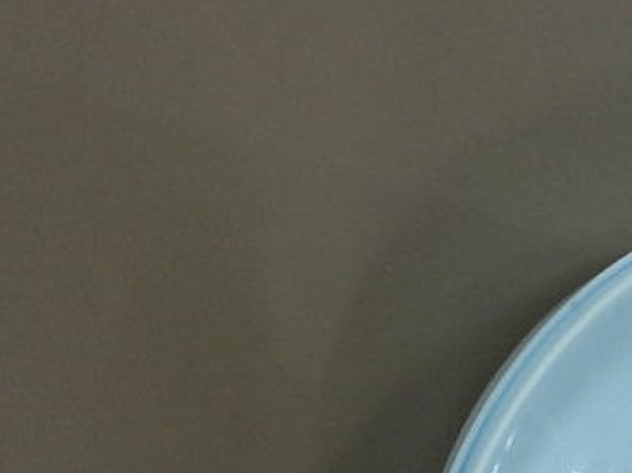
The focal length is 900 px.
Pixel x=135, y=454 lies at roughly 17.7cm from the camera.
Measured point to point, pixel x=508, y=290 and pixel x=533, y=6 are 6.1cm apart.
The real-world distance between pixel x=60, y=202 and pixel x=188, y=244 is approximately 2.4cm.
